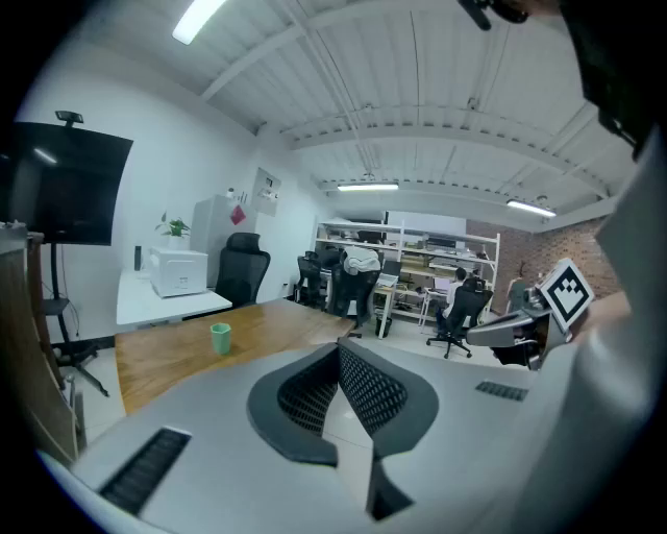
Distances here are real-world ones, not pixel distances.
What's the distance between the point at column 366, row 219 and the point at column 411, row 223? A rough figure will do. 138 cm
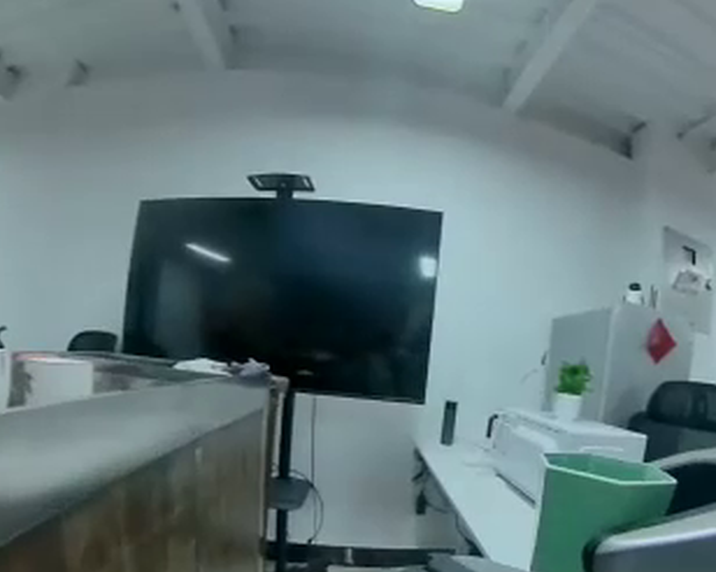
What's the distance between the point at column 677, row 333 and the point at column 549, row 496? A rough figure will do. 172 cm
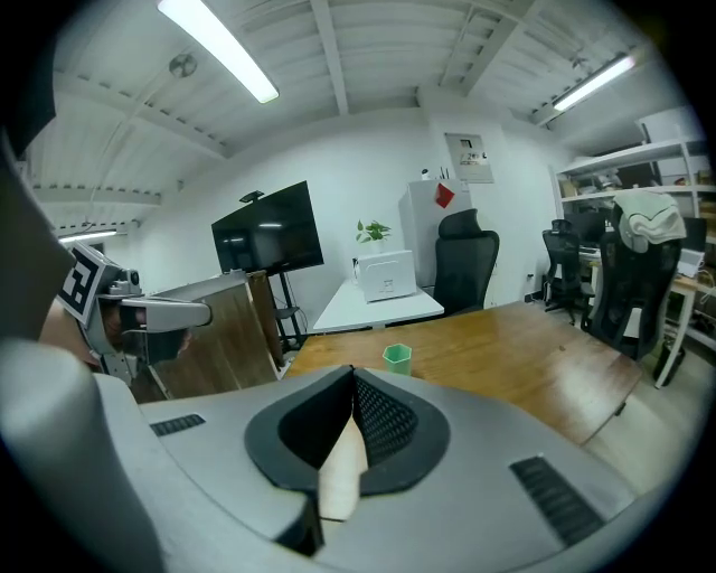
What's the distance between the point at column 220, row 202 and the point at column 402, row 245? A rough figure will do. 249 cm
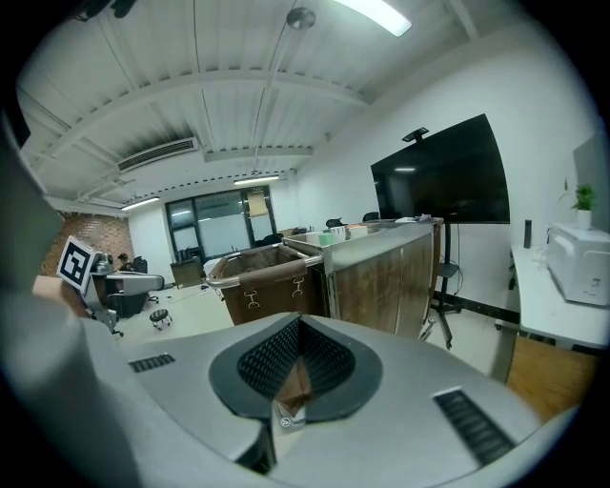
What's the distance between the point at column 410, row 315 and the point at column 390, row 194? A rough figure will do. 118 cm
